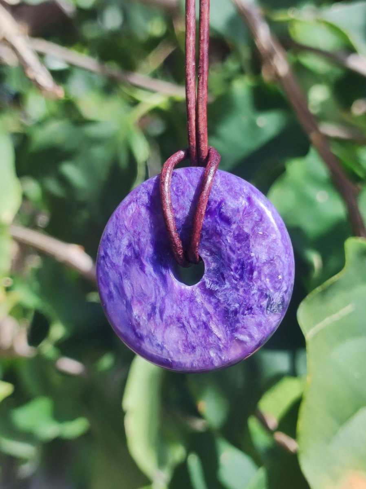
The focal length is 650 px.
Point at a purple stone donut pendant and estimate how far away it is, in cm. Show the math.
Pixel: (223, 285)
Edges: (111, 323), (282, 222)
Apparent size = √((282 - 111)² + (323 - 222)²) = 199 px
Actual size ≈ 3.9 cm
Distance = focal length · actual size / apparent size = 650 · 3.9 / 199 = 12.7 cm
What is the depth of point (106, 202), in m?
0.19
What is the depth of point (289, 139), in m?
0.17
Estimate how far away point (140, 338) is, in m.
0.13
